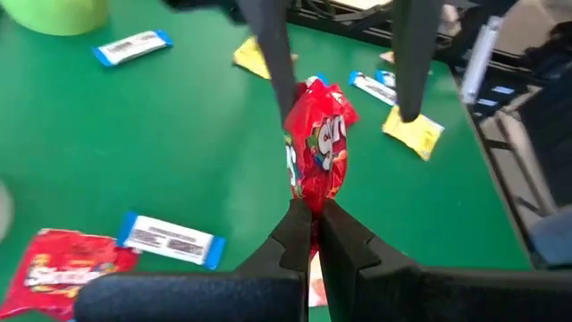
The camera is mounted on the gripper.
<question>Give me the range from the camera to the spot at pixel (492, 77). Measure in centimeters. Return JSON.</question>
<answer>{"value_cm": 61.7}</answer>
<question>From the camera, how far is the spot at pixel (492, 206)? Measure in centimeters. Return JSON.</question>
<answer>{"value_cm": 42.8}</answer>
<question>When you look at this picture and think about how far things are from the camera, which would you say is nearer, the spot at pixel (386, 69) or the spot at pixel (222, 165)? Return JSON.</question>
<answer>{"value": "spot at pixel (222, 165)"}</answer>
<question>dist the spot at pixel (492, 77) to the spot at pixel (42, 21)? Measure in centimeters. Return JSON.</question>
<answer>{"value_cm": 77.9}</answer>
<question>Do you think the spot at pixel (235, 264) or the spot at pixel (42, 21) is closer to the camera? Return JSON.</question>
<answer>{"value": "spot at pixel (235, 264)"}</answer>
